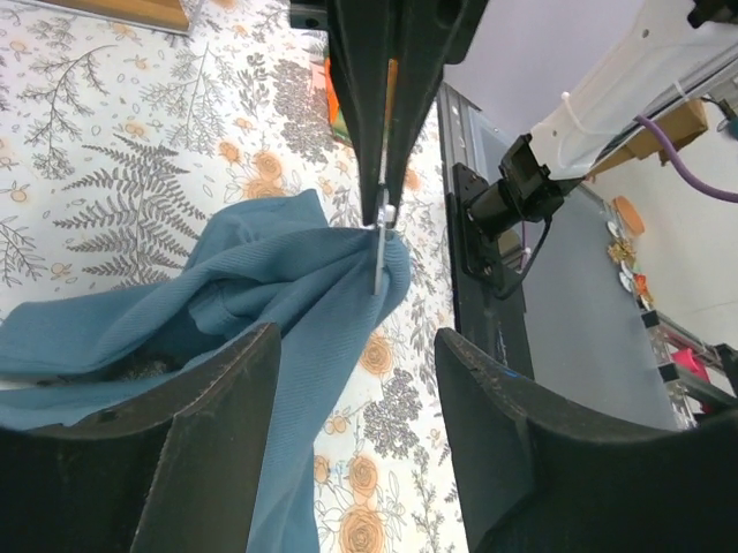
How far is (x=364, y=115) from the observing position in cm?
15.9

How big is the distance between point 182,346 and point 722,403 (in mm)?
1000

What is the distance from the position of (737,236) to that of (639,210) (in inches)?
20.72

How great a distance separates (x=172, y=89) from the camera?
0.409m

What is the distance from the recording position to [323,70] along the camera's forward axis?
57.3 cm

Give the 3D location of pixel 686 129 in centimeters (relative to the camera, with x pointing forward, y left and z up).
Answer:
(84.6, -61.9, 28.6)

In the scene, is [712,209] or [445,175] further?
[712,209]

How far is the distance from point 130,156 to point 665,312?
8.384 ft

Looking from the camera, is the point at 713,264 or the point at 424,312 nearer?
the point at 424,312

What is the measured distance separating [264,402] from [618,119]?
443mm

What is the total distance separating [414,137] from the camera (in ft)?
0.544

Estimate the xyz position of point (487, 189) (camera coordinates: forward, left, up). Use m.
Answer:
(0.591, -0.166, 0.119)

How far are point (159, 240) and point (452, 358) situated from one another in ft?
0.927

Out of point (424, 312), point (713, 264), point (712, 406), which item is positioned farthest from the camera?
point (713, 264)

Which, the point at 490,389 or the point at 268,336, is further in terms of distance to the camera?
the point at 268,336

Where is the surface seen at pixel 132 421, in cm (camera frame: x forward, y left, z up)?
(7.1, 3.6, -2.2)

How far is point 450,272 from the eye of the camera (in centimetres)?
53.9

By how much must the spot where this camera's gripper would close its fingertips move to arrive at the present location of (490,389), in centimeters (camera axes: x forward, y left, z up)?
(-5.9, -2.7, -0.4)

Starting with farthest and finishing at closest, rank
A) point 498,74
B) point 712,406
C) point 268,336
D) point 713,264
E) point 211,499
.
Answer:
point 713,264, point 712,406, point 498,74, point 268,336, point 211,499

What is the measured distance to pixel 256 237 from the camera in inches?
14.64

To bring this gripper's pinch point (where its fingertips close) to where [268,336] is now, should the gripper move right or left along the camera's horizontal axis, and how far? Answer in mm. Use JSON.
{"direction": "left", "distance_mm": 25}

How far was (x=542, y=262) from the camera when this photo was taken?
27.63 inches

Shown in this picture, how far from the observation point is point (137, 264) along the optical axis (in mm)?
319

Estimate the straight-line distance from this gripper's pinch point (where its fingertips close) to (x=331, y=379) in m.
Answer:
0.044

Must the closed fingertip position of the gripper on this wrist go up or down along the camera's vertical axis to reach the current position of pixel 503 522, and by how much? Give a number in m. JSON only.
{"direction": "down", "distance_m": 0.024}

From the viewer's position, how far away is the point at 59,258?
0.289 metres

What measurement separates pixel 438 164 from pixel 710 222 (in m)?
2.354
